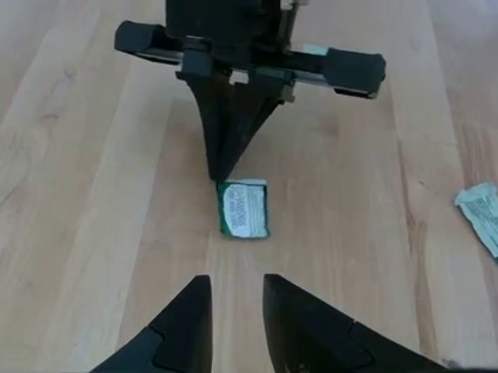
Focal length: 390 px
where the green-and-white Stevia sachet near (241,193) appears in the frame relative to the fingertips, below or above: Above
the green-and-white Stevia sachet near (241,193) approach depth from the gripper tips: 0.18m
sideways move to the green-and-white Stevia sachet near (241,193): Right by 0.02m
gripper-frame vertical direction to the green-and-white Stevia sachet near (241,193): Down
